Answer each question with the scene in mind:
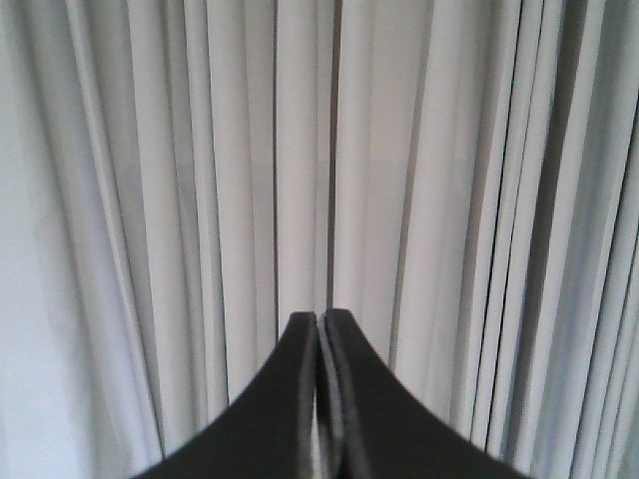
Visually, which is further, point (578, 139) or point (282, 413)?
point (578, 139)

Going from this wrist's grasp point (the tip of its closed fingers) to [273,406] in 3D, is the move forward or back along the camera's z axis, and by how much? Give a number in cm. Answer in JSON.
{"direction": "back", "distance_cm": 4.5}

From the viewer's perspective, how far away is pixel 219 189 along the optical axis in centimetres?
86.9

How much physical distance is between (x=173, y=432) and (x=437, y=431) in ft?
3.637

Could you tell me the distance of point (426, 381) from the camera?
1.065 meters

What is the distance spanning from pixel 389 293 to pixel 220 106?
500mm

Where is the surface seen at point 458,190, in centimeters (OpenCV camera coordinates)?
(26.6, -6.4, 94.8)

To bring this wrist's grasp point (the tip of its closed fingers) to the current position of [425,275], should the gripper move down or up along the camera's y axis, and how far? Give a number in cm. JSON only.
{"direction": "down", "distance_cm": 7.2}

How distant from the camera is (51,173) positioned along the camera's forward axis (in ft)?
2.673

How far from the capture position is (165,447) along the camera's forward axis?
41.74 inches

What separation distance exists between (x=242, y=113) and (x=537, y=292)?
2.166 feet

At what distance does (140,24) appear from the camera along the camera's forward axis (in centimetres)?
80.6

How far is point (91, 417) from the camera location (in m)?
0.919

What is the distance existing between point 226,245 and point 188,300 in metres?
0.171

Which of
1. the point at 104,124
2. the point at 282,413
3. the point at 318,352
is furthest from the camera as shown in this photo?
the point at 104,124

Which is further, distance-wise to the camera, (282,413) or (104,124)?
(104,124)

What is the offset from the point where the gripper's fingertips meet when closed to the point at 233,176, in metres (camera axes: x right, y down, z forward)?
(-0.152, -0.113, 0.748)

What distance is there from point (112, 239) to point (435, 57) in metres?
0.644

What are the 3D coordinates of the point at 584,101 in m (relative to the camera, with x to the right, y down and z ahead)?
(0.449, -0.208, 0.846)

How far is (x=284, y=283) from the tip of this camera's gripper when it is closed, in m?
0.843

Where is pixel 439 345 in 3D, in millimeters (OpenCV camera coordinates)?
(252, 257, 1040)

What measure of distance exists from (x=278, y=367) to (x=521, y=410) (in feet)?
3.665

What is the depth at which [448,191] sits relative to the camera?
0.920m

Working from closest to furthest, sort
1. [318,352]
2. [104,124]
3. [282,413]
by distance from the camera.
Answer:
1. [282,413]
2. [318,352]
3. [104,124]

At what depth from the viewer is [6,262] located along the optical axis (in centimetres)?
82.0

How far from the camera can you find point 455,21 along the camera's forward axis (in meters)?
0.797
